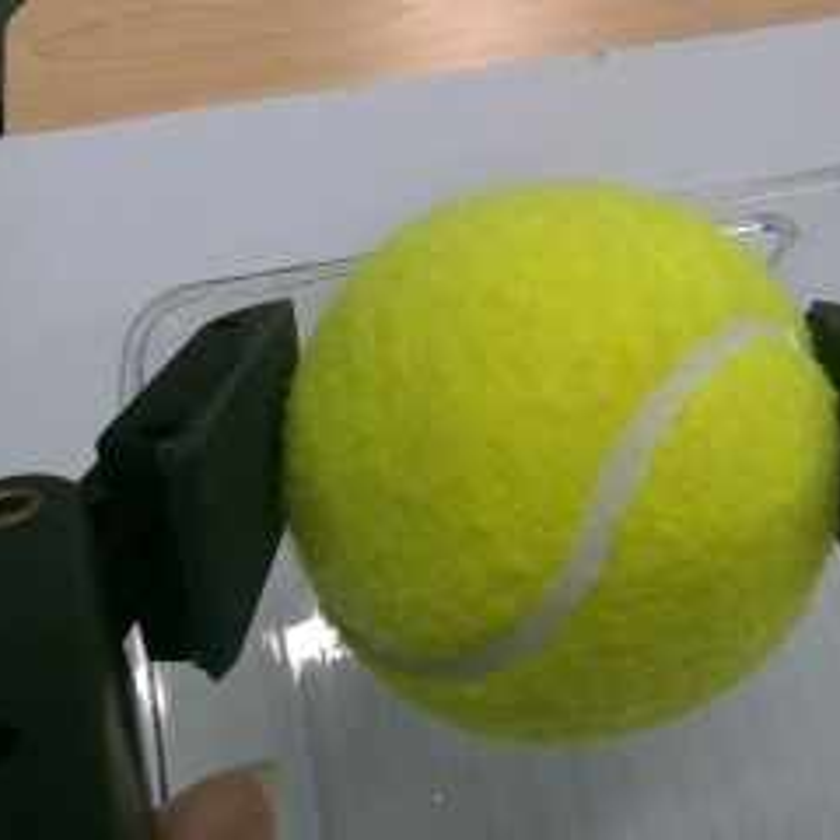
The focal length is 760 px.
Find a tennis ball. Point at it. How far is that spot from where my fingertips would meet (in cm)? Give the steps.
Where the fingertips would meet: at (534, 387), depth ≈ 10.8 cm
Tennis ball: at (565, 435), depth ≈ 7.6 cm
Forward = object depth - fingertip depth = 7.6 - 10.8 = -3.2 cm
Right of the fingertips ≈ 0.2 cm
Down from the fingertips ≈ 0.6 cm
Total distance = √(forward² + right² + down²) = √((-3.2)² + 0.2² + 0.6²) = 3.3 cm
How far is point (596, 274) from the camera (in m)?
0.08
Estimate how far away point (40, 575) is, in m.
0.07
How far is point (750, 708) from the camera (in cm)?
16.3
